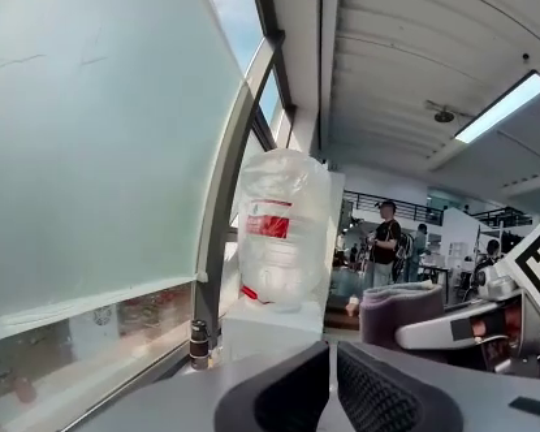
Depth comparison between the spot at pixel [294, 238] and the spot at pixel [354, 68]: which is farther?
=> the spot at pixel [354, 68]
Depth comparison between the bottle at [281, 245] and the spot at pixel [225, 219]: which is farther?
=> the spot at pixel [225, 219]
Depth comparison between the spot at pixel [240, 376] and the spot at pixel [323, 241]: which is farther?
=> the spot at pixel [323, 241]
